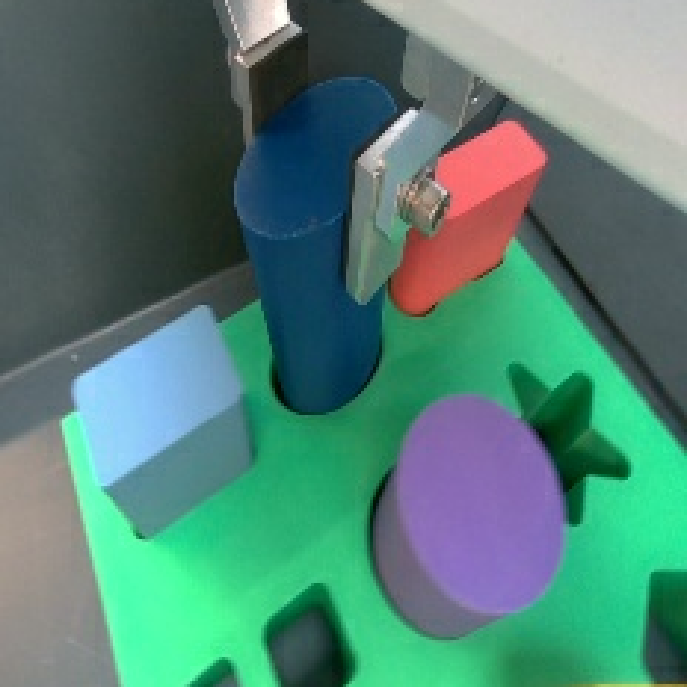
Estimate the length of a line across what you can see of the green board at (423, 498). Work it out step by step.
Real size ≈ 24.5 cm
Opposite edges: (95, 572), (676, 442)
Size in pixels = √((676 - 95)² + (572 - 442)²) = 595 px
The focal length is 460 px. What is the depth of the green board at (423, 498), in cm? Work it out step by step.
Distance from the camera = focal length · real size / size in pixels = 460 · 24.5 / 595 = 18.9 cm
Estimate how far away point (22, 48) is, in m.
0.201
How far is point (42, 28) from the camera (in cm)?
20.0
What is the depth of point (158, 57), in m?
0.225
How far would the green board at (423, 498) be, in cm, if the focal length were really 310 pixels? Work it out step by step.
Distance from the camera = focal length · real size / size in pixels = 310 · 24.5 / 595 = 12.8 cm
